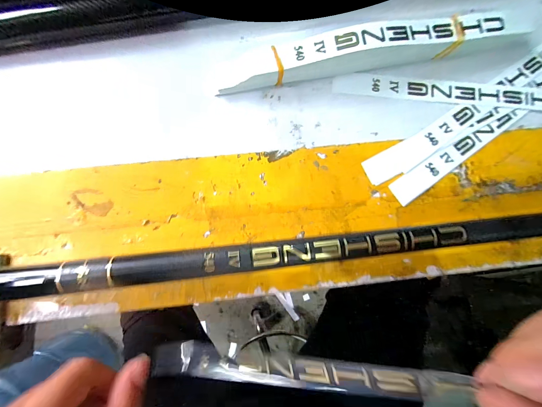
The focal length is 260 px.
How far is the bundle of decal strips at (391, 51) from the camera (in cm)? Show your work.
Edges: (218, 77), (529, 22)
Actual span ≈ 25.1 cm
Span in pixels = √((529 - 218)² + (77 - 22)²) = 316 px
Distance = focal length · actual span / span in pixels = 260 · 25.1 / 316 = 20.7 cm
